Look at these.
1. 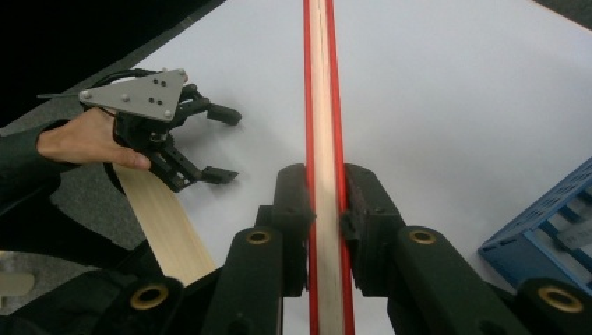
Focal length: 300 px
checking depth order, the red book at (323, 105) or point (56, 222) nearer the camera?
the red book at (323, 105)

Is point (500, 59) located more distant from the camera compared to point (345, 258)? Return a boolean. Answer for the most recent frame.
true

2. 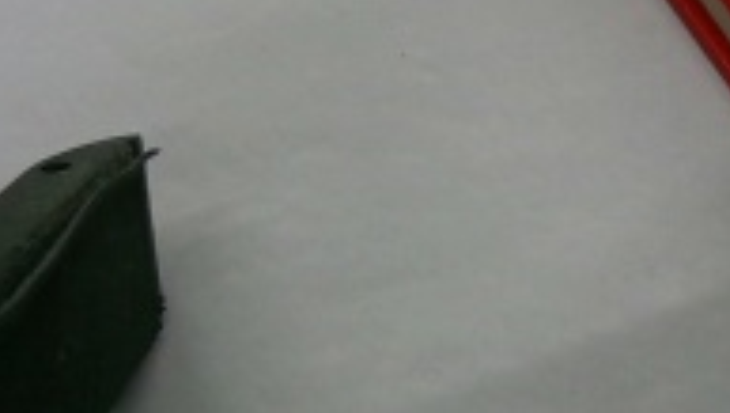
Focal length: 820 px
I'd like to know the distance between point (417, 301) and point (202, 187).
3.2 centimeters

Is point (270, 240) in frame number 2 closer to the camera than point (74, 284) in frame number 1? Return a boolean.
true

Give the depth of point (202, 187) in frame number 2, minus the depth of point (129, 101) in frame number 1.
-15.1 centimeters

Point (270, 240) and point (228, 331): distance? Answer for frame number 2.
1.2 centimeters

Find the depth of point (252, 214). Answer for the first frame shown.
35.2 centimeters

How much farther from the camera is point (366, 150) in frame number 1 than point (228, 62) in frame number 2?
23.5 centimeters

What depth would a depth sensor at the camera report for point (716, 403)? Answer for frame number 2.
9.5 centimeters

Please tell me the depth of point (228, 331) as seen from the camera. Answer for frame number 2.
10.1 centimeters

